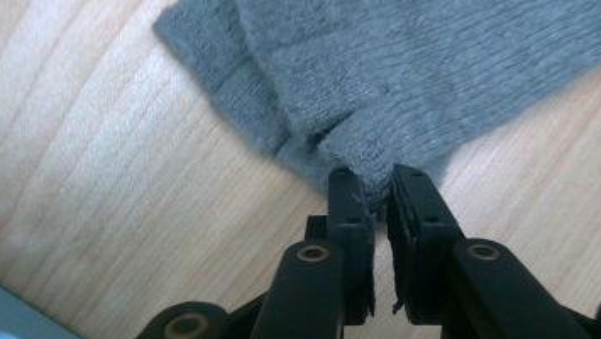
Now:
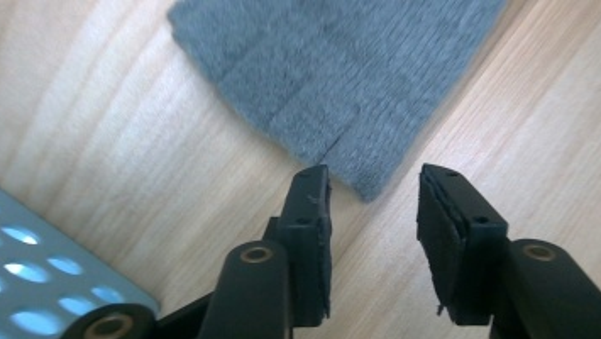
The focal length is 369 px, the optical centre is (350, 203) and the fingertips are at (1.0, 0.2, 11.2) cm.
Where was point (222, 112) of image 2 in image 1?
[211, 131]
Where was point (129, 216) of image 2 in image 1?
[93, 262]
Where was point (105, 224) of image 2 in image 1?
[62, 273]
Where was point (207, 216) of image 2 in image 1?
[193, 261]
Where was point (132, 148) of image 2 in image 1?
[96, 176]
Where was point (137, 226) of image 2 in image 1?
[104, 275]
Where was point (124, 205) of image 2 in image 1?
[86, 250]
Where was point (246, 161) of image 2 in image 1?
[241, 192]
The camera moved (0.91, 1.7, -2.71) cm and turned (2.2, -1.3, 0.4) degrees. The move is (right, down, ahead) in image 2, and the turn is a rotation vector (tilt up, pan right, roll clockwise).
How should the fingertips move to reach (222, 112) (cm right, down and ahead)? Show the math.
In image 1: (211, 131)
Lens distortion: small
With the camera's turn undone = (211, 131) rotated by (-2.2, 1.3, -0.4) degrees = (221, 147)
Shift in y = 147 − 112 = 35 px
Pixels from centre = 147 − 203 = -56 px
Depth = (focal length × move down − pixels from centre × move ahead) / shift = (369 × 1.7 − (-56) × (-2.71)) / 35 = (627.3 − 151.76) / 35 = 475.54 / 35 = 13.6 cm
Right of the camera = (x − centre x) × depth / focal length = (222 − 350) × 13.6 / 369 = -4.7 cm
Down from the camera = (y − centre y) × depth / focal length = (112 − 203) × 13.6 / 369 = -3.4 cm
Offset = (right, down, depth) − fingertips = (-4.7, -3.4, 13.6) − (1.0, 0.2, 11.2) = (-5.7, -3.6, 2.4) cm
Is that point where the fingertips would close? no
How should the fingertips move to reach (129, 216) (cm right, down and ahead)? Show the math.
In image 1: (93, 262)
Lens distortion: small
With the camera's turn undone = (93, 262) rotated by (-2.2, 1.3, -0.4) degrees = (104, 277)
Shift in y = 277 − 216 = 61 px
Pixels from centre = 277 − 203 = 74 px
Depth = (focal length × move down − pixels from centre × move ahead) / shift = (369 × 1.7 − 74 × (-2.71)) / 61 = (627.3 − (-200.54)) / 61 = 827.84 / 61 = 13.6 cm
Right of the camera = (x − centre x) × depth / focal length = (129 − 350) × 13.6 / 369 = -8.1 cm
Down from the camera = (y − centre y) × depth / focal length = (216 − 203) × 13.6 / 369 = 0.5 cm
Offset = (right, down, depth) − fingertips = (-8.1, 0.5, 13.6) − (1.0, 0.2, 11.2) = (-9.1, 0.3, 2.4) cm
Is that point where the fingertips would close? no
